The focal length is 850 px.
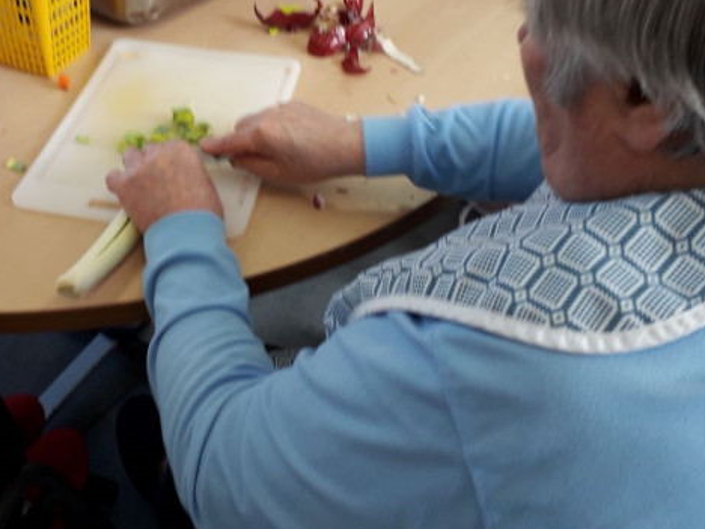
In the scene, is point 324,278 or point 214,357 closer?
point 214,357

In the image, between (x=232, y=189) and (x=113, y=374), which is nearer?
(x=232, y=189)

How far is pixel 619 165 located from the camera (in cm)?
56

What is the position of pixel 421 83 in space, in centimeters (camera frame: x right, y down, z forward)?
(8, -22, 101)

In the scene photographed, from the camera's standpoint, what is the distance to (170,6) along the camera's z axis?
3.44 ft

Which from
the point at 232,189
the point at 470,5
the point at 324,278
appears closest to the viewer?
the point at 232,189

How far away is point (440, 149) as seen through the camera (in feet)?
2.86

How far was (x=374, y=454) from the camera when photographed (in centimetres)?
53

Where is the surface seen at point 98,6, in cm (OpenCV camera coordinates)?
(-32, -32, 101)

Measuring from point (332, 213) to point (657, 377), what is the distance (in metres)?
0.42

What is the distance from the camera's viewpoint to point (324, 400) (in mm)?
564

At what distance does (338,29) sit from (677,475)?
69 cm

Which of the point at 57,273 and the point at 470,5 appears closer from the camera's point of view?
the point at 57,273

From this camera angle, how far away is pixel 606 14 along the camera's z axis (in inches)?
18.6

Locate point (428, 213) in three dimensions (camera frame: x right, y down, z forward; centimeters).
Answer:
(8, -5, 89)

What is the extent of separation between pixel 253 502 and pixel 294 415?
0.25 ft

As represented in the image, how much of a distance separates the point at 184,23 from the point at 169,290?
49cm

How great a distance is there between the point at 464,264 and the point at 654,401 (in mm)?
132

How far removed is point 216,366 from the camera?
0.66 meters

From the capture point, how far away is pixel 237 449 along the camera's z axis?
61 centimetres

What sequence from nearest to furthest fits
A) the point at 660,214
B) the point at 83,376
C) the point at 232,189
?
the point at 660,214 < the point at 232,189 < the point at 83,376

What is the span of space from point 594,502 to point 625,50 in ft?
0.83

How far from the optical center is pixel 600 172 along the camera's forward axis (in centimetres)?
57
